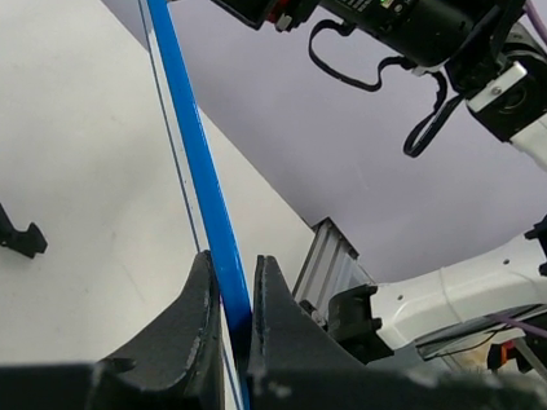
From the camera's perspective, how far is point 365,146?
0.835m

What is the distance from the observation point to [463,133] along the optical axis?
30.74 inches

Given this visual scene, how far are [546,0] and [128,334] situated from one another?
66.6cm

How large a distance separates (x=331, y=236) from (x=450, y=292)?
395mm

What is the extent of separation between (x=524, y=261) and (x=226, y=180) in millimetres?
436

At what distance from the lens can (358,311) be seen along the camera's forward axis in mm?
590

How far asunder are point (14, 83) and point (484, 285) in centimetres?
56.6

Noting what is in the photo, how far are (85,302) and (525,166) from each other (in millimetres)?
654

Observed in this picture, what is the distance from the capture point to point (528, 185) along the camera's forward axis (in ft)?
2.591

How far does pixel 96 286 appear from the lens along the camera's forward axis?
521 mm

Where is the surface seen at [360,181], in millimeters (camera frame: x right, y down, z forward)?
(147, -39, 869)

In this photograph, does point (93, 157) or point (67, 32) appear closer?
point (93, 157)

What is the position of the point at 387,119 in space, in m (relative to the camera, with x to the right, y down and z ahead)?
(0.179, -0.134, 0.803)

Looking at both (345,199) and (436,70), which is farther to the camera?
(345,199)

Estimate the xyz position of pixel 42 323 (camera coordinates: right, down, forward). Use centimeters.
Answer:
(-21.2, 10.9, 46.0)

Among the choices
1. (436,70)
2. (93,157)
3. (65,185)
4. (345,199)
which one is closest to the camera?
(436,70)

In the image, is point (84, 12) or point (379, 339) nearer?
point (379, 339)

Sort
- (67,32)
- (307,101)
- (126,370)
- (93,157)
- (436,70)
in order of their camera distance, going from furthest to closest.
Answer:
(307,101), (67,32), (93,157), (436,70), (126,370)

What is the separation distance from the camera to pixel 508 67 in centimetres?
33.4

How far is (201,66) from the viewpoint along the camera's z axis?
2.782ft

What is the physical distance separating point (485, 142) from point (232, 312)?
30.00 inches

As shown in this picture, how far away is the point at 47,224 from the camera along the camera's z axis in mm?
517

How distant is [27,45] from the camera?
24.78 inches
